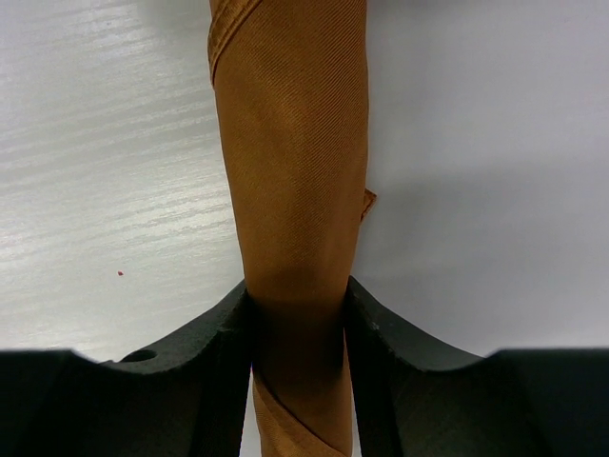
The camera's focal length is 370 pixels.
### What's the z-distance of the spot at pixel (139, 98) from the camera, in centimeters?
13.2 cm

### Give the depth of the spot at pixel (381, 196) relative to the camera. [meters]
0.142 m

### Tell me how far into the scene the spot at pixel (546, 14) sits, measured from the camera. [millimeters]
124 mm

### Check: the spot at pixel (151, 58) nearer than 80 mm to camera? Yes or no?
no

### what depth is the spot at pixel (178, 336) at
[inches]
3.3 in

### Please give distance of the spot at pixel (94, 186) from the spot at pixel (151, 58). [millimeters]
52 mm

